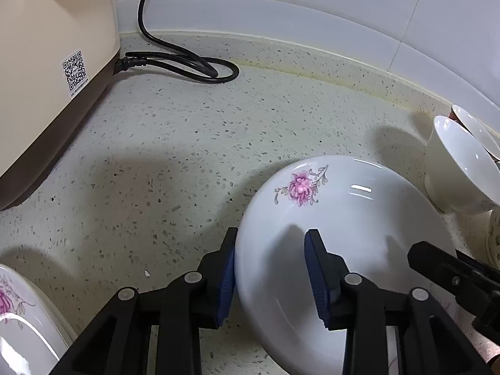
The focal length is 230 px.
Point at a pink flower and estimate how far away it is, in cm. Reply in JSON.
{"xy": [299, 188], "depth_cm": 14.3}
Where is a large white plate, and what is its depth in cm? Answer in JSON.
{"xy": [369, 215], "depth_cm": 15.4}
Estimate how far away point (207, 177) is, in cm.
15.6
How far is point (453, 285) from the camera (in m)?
0.084
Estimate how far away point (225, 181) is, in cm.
15.8
